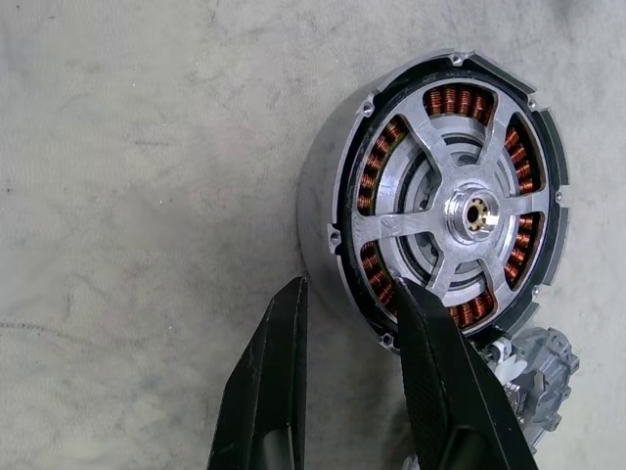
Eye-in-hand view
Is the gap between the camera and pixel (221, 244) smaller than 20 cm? Yes
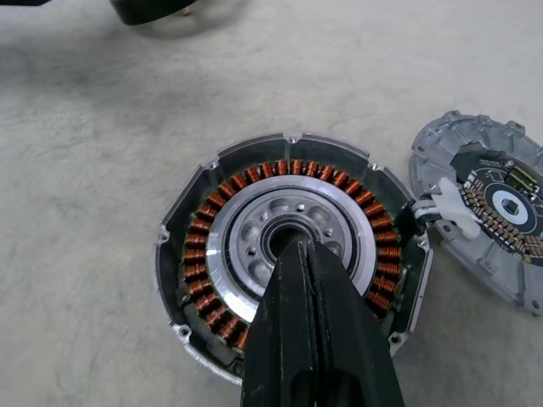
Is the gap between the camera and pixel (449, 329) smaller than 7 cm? No
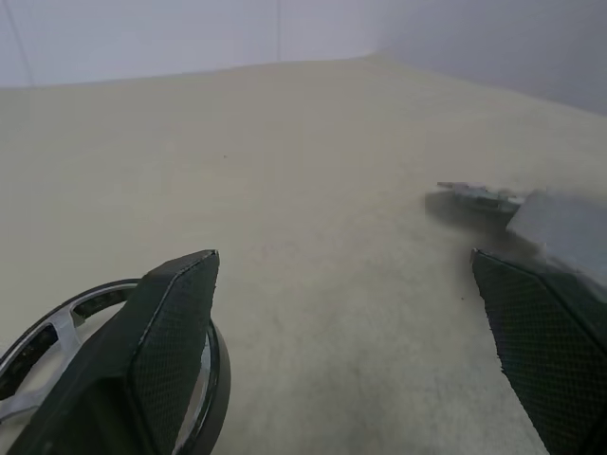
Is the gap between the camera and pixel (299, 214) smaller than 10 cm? No
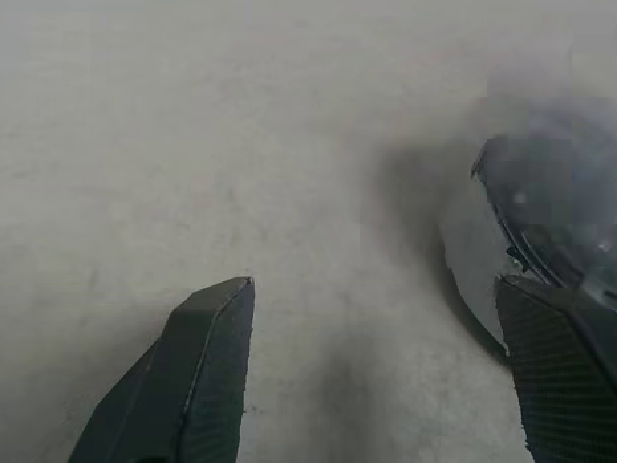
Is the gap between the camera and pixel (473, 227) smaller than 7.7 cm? No
